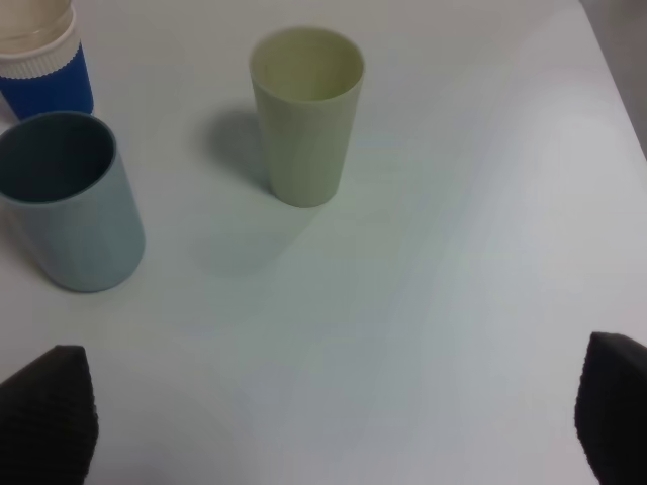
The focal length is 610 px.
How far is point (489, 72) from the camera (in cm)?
55.1
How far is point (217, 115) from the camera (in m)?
0.501
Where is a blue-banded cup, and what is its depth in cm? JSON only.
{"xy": [42, 66], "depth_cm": 41.7}
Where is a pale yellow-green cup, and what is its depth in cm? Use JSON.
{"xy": [306, 116], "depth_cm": 35.9}
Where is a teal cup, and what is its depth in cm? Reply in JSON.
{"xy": [70, 203], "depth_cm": 31.9}
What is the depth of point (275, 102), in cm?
35.9
